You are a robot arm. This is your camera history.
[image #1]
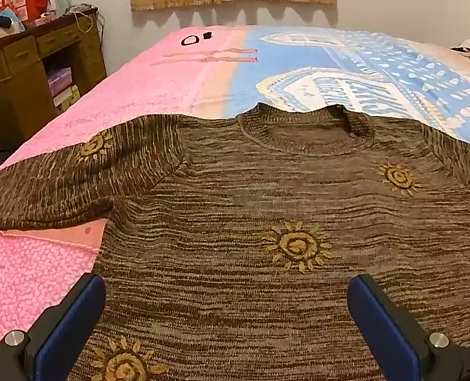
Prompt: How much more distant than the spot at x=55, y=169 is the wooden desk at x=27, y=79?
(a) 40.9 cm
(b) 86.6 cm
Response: (b) 86.6 cm

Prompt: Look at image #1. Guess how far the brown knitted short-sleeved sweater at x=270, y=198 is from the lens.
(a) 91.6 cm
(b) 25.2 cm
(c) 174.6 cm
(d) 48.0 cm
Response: (b) 25.2 cm

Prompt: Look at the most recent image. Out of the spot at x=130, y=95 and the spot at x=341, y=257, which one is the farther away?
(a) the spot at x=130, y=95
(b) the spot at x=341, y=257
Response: (a) the spot at x=130, y=95

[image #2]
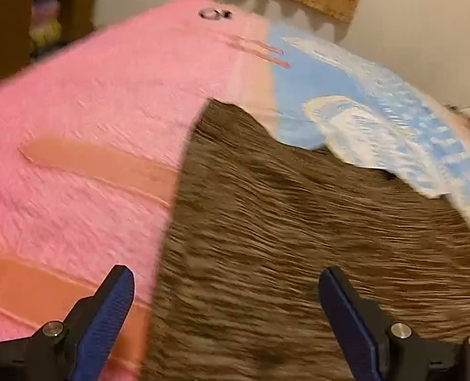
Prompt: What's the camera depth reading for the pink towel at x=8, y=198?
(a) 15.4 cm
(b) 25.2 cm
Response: (a) 15.4 cm

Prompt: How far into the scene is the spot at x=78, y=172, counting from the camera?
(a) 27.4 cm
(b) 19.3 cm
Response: (b) 19.3 cm

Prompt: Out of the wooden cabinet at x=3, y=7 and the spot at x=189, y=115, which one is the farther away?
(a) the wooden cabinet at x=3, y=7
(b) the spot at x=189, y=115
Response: (a) the wooden cabinet at x=3, y=7

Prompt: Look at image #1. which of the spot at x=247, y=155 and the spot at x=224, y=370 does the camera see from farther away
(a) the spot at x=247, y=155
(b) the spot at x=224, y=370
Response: (a) the spot at x=247, y=155

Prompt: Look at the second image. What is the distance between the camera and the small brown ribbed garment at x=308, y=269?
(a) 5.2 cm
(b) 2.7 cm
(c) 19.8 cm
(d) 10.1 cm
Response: (c) 19.8 cm

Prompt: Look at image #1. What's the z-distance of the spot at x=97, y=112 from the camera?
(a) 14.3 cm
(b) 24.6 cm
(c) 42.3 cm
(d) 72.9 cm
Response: (c) 42.3 cm

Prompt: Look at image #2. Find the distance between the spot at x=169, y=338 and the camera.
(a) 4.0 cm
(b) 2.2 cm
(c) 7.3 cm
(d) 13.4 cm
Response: (d) 13.4 cm

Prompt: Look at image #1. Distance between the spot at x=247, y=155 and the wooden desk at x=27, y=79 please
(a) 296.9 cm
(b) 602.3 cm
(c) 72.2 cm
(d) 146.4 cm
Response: (d) 146.4 cm

